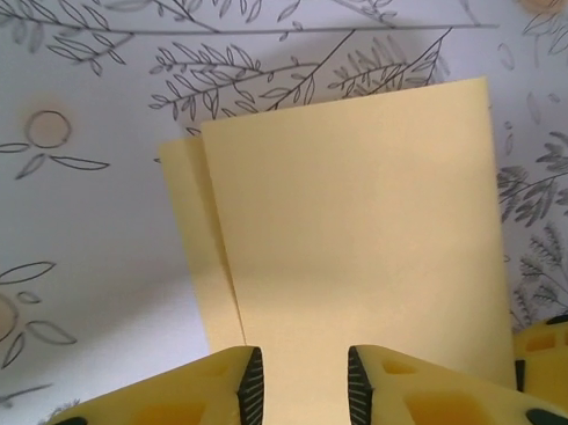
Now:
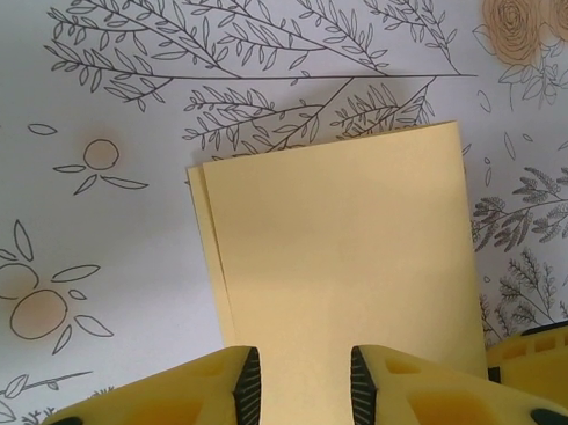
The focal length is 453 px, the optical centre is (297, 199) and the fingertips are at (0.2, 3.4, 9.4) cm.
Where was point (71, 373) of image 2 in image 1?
[26, 388]
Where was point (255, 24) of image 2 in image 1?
out of view
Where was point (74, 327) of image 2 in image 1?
[27, 335]
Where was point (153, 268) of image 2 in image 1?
[120, 262]
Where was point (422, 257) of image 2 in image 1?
[444, 238]
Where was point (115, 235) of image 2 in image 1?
[71, 226]
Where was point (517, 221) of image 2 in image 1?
[540, 193]
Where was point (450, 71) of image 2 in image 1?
[467, 21]
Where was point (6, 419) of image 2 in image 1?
out of view
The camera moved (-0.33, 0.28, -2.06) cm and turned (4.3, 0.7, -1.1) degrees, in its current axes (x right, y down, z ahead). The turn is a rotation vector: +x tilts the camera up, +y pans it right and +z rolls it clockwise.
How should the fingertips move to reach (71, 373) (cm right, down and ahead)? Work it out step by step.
In image 1: (26, 388)
Lens distortion: small
Corrected for the turn = (26, 388) rotated by (-4.3, -0.7, 1.1) degrees = (5, 425)
Shift in x = 5 − 71 = -66 px
Pixels from centre = 5 − 297 = -292 px
Depth = (focal length × move right − pixels from centre × move ahead) / shift = (453 × (-0.33) − (-292) × (-2.06)) / (-66) = (-149.49 − 601.52) / (-66) = -751.01 / (-66) = 11.4 cm
Right of the camera = (x − centre x) × depth / focal length = (71 − 297) × 11.4 / 453 = -5.7 cm
Down from the camera = (y − centre y) × depth / focal length = (373 − 199) × 11.4 / 453 = 4.4 cm
Offset = (right, down, depth) − fingertips = (-5.7, 4.4, 11.4) − (0.2, 3.4, 9.4) = (-5.9, 1.0, 2.0) cm
Is that point where the fingertips would close? no
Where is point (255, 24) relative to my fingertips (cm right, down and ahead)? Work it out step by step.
In image 1: out of view, so can't triangulate
Depth by eye ≈ 13.8 cm
Right of the camera = (x − centre x) × depth / focal length = (255 − 297) × 13.8 / 453 = -1.3 cm
Down from the camera = (y − centre y) × depth / focal length = (24 − 199) × 13.8 / 453 = -5.3 cm
Offset = (right, down, depth) − fingertips = (-1.3, -5.3, 13.8) − (0.2, 3.4, 9.4) = (-1.5, -8.7, 4.4) cm
Is that point where the fingertips would close? no
